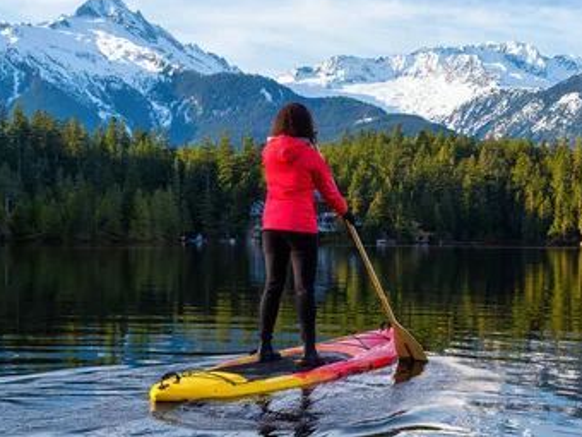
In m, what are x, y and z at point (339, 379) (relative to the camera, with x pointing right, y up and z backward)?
(0.77, -2.52, -11.96)

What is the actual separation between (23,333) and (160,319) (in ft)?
14.9

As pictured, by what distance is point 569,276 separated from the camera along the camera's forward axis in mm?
46115

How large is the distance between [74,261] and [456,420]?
184ft

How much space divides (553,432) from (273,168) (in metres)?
5.39

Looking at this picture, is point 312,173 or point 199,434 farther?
point 312,173

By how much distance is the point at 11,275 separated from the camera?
42358mm

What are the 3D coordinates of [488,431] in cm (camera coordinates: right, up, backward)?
(238, -256, -907)

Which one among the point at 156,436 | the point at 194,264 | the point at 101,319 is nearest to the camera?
the point at 156,436

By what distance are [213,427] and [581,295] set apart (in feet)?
85.8

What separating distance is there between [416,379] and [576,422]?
317 centimetres

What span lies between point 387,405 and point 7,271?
3940 centimetres

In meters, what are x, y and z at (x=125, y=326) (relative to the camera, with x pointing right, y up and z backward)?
(-4.47, -2.94, -21.16)

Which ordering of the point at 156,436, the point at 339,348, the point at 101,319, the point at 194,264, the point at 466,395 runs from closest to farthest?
the point at 156,436 < the point at 466,395 < the point at 339,348 < the point at 101,319 < the point at 194,264

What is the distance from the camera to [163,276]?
145ft

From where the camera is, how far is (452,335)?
753 inches

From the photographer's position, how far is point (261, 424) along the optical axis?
9.18 metres

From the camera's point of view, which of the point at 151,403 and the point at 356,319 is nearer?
the point at 151,403

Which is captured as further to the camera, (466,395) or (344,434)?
(466,395)

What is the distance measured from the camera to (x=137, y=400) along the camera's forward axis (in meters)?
10.6

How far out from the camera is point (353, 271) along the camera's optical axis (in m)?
54.1

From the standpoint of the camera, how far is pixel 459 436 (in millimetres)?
8805

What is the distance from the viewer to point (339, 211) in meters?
12.2
